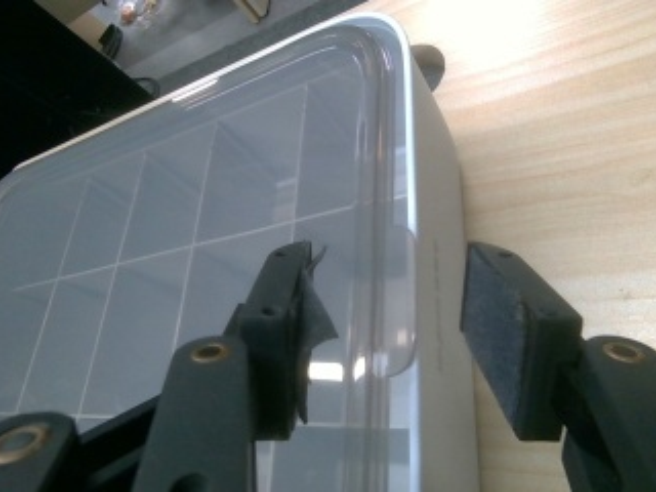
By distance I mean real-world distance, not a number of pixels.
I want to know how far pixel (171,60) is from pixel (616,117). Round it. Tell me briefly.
The distance from pixel (171,60) to pixel (616,117) is 83 inches.
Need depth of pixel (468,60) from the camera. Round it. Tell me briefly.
Pixel (468,60) lies at roughly 9 inches from the camera.
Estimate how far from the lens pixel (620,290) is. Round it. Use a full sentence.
Relative to the camera, pixel (620,290) sits at a depth of 6 inches.
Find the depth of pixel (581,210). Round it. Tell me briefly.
Pixel (581,210) lies at roughly 7 inches from the camera.
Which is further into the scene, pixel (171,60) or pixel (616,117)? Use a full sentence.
Of pixel (171,60) and pixel (616,117), the one with the larger depth is pixel (171,60).
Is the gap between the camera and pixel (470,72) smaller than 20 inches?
yes
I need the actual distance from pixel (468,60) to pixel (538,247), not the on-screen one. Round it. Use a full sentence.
Measured point to point, pixel (468,60) and pixel (538,247) are 4 inches apart.
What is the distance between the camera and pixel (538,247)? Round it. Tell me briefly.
The depth at pixel (538,247) is 7 inches.
